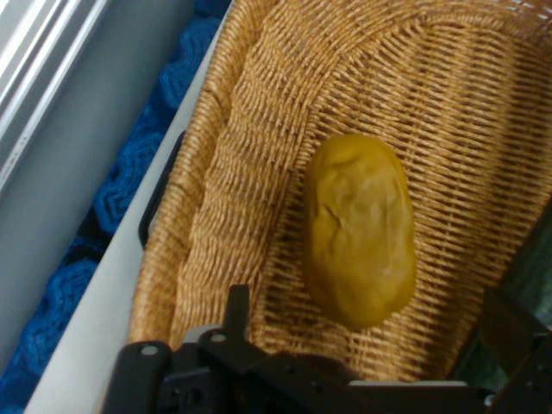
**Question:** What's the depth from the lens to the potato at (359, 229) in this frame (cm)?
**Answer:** 23.1 cm.

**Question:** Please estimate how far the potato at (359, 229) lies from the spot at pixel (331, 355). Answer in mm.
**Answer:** 78 mm.

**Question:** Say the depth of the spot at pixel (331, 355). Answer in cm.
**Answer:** 27.0 cm.

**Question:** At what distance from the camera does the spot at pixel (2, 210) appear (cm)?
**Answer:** 46.2 cm.

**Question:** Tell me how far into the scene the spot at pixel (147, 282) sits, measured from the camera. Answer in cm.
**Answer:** 21.7 cm.

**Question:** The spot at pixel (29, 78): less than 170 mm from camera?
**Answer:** Nope.

